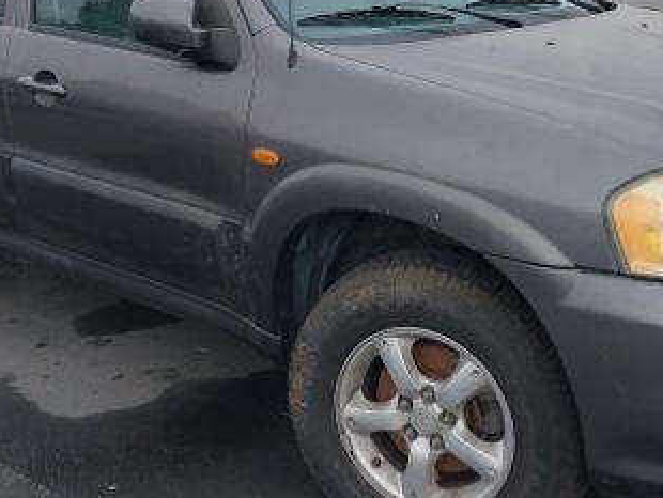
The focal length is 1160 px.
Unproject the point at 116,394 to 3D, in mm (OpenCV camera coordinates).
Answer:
(-734, 495, 4068)

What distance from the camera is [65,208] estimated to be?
378 centimetres

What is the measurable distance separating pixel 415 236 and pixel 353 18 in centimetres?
74

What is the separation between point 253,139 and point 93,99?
0.70 metres

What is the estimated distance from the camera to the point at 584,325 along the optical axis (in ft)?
8.36

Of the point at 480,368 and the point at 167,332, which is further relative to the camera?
the point at 167,332

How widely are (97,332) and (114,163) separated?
124 centimetres

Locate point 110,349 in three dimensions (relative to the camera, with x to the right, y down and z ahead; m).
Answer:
(-0.83, 0.37, 4.45)

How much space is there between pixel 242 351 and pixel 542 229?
6.63 ft

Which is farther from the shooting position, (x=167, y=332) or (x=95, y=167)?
(x=167, y=332)

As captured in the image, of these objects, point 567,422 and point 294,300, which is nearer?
point 567,422

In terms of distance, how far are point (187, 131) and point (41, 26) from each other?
0.84 m

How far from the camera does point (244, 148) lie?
3.15 metres

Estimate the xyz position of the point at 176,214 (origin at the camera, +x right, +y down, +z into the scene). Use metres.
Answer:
(-0.45, -0.10, 3.41)

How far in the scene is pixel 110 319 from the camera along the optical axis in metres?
4.75

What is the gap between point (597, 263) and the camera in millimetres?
2534

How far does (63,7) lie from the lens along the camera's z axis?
3769mm

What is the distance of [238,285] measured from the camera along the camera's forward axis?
131 inches

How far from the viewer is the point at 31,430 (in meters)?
3.82

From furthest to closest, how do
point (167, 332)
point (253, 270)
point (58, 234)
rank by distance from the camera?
point (167, 332) → point (58, 234) → point (253, 270)

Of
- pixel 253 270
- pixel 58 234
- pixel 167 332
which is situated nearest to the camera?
pixel 253 270

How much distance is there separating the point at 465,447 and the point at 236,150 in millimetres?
1002

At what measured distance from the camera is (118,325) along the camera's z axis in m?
4.67
